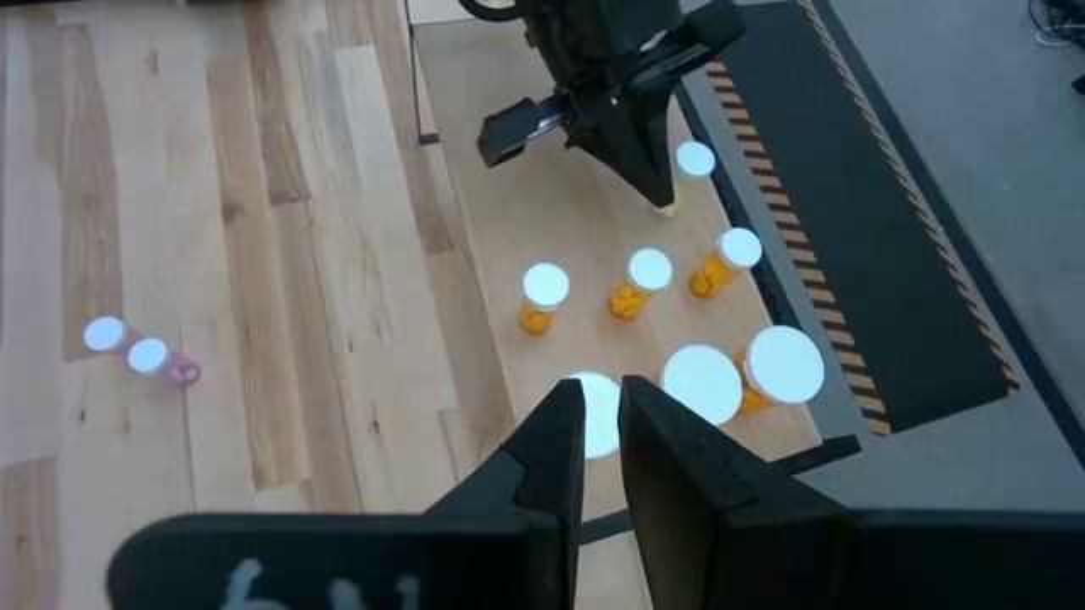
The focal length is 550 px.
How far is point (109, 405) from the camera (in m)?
0.45
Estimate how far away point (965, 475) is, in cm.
141.4
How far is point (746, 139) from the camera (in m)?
1.72
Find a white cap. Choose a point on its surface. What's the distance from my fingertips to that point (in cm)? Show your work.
Where the fingertips would meet: pixel (601, 399), depth: about 10.9 cm
White cap: pixel (702, 382), depth: about 29.8 cm
Forward = object depth - fingertip depth = 29.8 - 10.9 = 18.9 cm
Right of the fingertips: about 7.3 cm
Down from the fingertips: about 2.3 cm
Straight-line distance = sqrt(forward^2 + right^2 + down^2) = sqrt(18.9^2 + 7.3^2 + 2.3^2) = 20.4 cm
